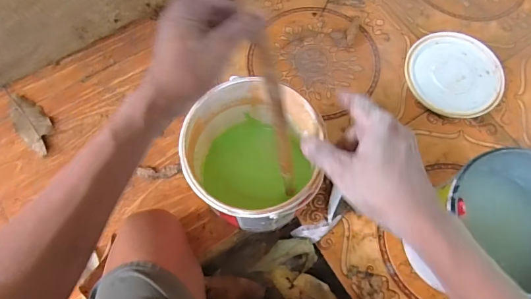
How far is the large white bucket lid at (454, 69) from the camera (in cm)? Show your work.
Endpoints: (404, 74), (504, 74)
Actual size ≈ 18.9 cm
Size in the image = 504 − 404 = 100 px
Focal length ≈ 380 px
Distance from the camera = focal length × actual size ÷ size in the image = 380 × 18.9 ÷ 100 = 71.8 cm
